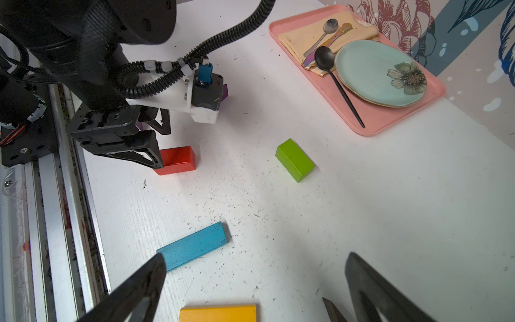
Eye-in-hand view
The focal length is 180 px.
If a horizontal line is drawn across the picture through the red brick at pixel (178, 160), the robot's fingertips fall below it.
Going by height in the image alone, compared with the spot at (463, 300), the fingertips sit higher.
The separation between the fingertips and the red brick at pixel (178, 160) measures 22.8 cm.
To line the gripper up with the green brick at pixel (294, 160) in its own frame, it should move 6.0 cm right and 4.3 cm down.
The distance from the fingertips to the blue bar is 18.1 cm.
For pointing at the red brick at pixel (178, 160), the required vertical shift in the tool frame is down.
